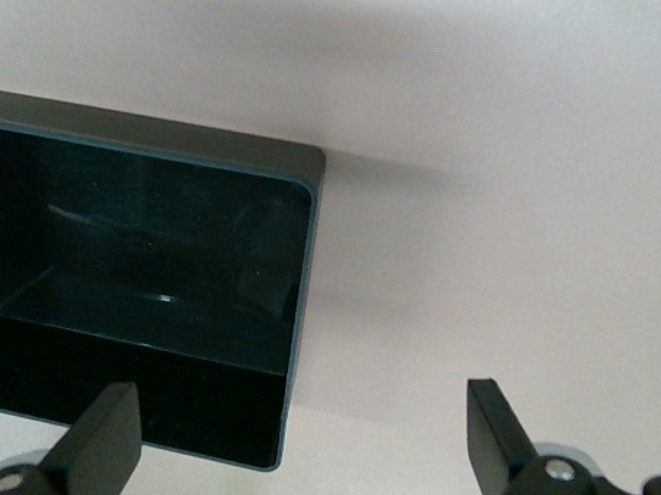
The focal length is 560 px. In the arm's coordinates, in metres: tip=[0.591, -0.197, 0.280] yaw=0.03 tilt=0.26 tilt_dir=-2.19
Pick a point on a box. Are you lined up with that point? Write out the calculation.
Box: pixel (69, 249)
Going straight down, the gripper lands at: (380, 148)
Offset right in the image: about -0.279 m
Offset up in the image: about -0.101 m
Image right, in the arm's axes = (cos(yaw), sin(yaw)) = (cos(0.03), sin(0.03)) = (1.000, 0.030)
Image up, in the arm's axes = (-sin(yaw), cos(yaw)) = (-0.030, 1.000)
Move = offset right * image right + offset up * image up = -0.279 * (1.000, 0.030) + (-0.101) * (-0.030, 1.000) = (-0.276, -0.109) m
Target = tip + move = (0.591, -0.197) + (-0.276, -0.109) = (0.315, -0.306) m
Length of the move = sqrt((-0.276)^2 + (-0.109)^2) = 0.297 m
Lined up (within 0.02 m)? 0.297 >= 0.02, so no
